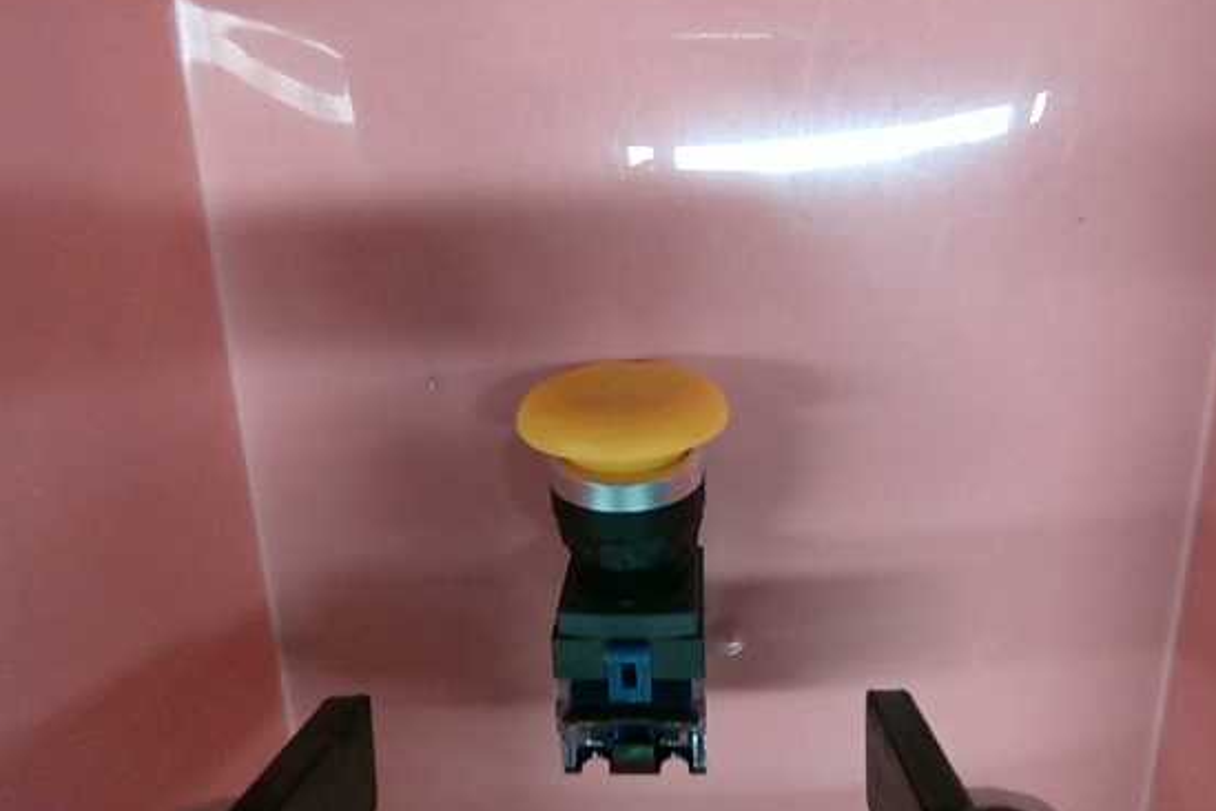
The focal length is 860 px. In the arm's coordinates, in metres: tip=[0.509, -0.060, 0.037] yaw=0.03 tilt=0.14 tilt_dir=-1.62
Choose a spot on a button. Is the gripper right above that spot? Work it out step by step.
Button: pixel (625, 552)
Going straight down, the gripper lands at: (620, 707)
Error right in the image ≈ 0.002 m
Error up in the image ≈ 0.032 m
Image right, in the arm's axes = (cos(yaw), sin(yaw)) = (cos(0.03), sin(0.03)) = (1.000, 0.030)
Image up, in the arm's axes = (-sin(yaw), cos(yaw)) = (-0.030, 1.000)
Move = error right × image right + error up × image up = 0.002 × (1.000, 0.030) + 0.032 × (-0.030, 1.000) = (0.001, 0.032) m
Goal = tip + move = (0.509, -0.060) + (0.001, 0.032) = (0.510, -0.028) m
Distance to move = √(0.001² + 0.032²) = 0.032 m
Lined up (within 0.02 m)? 0.032 ≥ 0.02, so no
